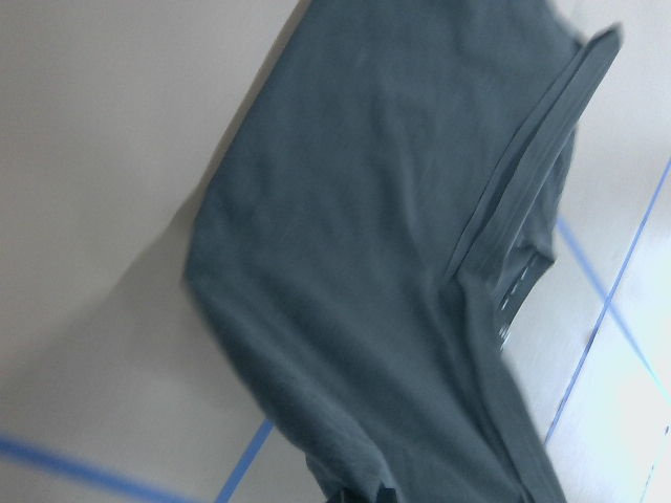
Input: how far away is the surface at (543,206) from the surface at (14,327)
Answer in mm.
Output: 426
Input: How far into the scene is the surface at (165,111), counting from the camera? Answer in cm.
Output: 27.9
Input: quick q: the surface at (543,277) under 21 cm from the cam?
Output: No
